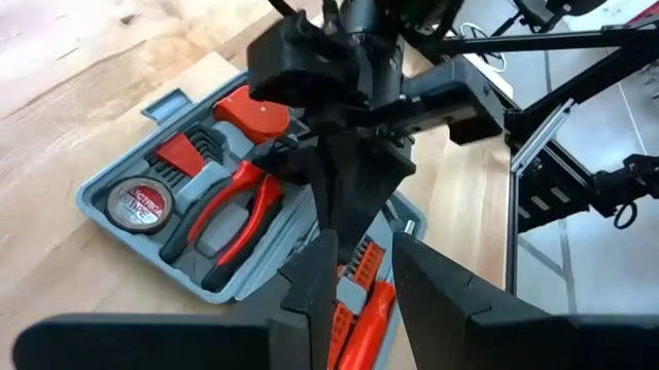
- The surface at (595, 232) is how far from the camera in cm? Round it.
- 232 cm
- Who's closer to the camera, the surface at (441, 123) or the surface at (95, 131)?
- the surface at (441, 123)
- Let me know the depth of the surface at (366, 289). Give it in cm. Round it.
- 29 cm
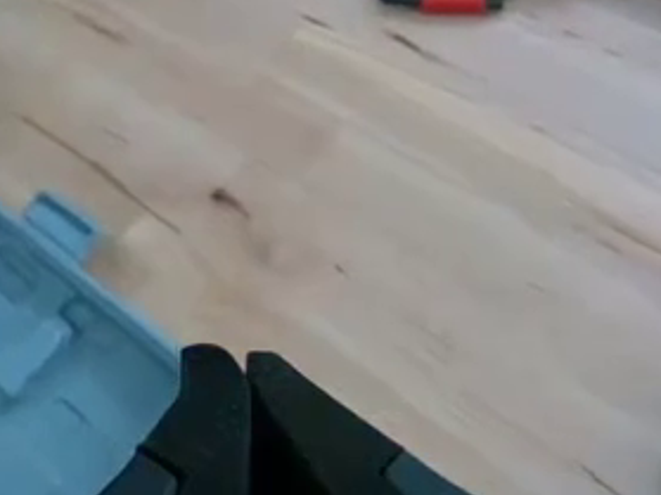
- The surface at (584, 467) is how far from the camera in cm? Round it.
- 29 cm
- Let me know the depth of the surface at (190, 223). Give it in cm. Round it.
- 35 cm
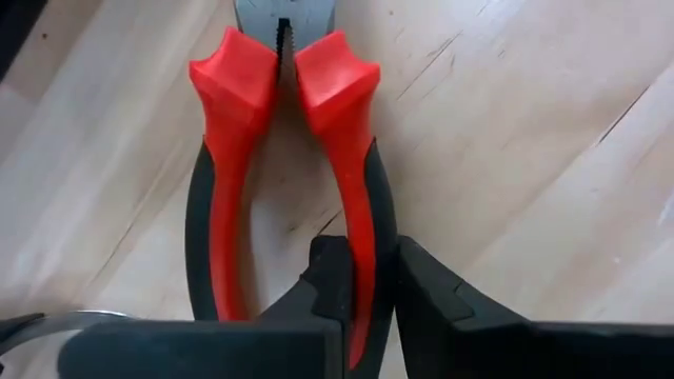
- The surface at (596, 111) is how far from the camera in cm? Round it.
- 9 cm
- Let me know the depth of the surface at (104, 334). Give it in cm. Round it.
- 4 cm
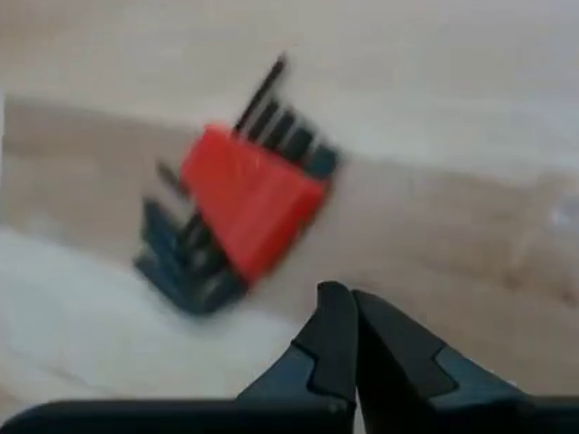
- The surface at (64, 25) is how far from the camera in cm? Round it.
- 14 cm
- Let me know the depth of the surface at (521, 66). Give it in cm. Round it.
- 9 cm
